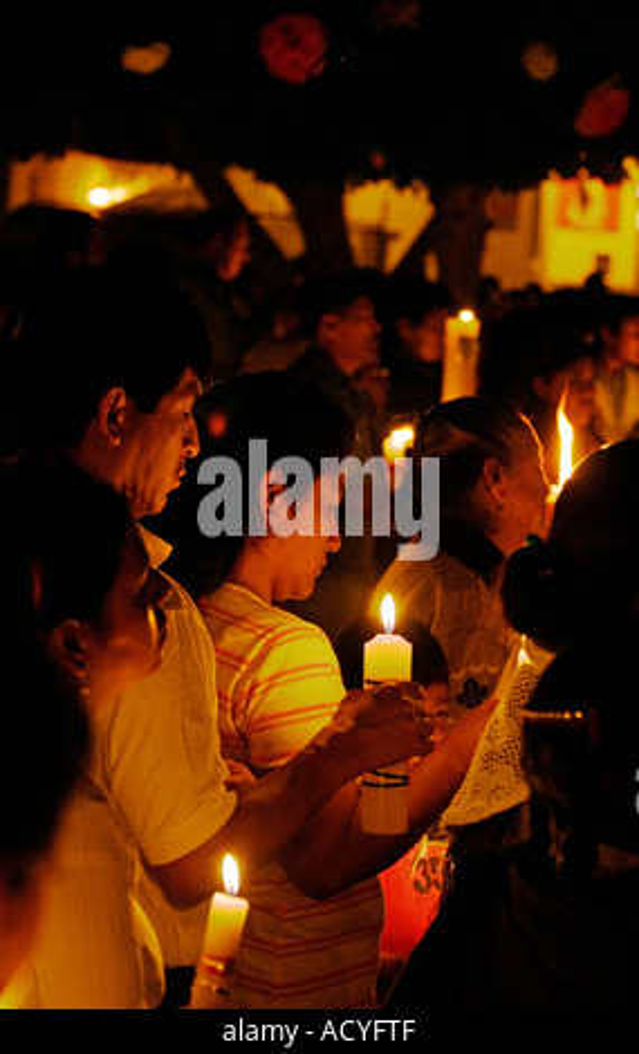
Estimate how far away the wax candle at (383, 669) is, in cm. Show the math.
Edge pixels: (388, 594), (383, 836)
Real size ≈ 36.4 cm
Apparent size = sqrt((388 - 383)^2 + (836 - 594)^2) = 242 px
Focal length ≈ 1480 px
Depth = focal length * real size / apparent size = 1480 * 36.4 / 242 = 222.6 cm
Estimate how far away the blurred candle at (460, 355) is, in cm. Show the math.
Edge pixels: (462, 308), (458, 398)
Real size ≈ 27.2 cm
Apparent size = sqrt((462 - 458)^2 + (398 - 308)^2) = 90 px
Depth = focal length * real size / apparent size = 1480 * 27.2 / 90 = 447.3 cm
